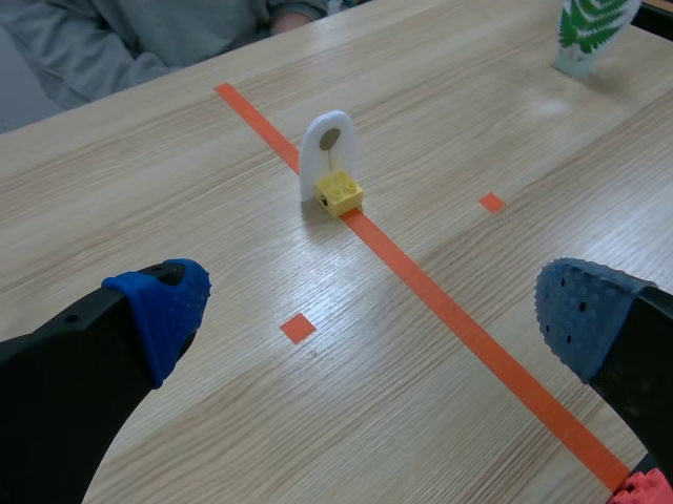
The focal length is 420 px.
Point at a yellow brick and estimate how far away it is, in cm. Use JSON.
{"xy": [340, 193], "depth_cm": 36.6}
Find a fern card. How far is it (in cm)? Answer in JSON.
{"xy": [590, 23], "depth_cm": 47.3}
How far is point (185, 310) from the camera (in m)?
0.099
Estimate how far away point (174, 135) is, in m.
0.447
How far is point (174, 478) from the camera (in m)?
0.257
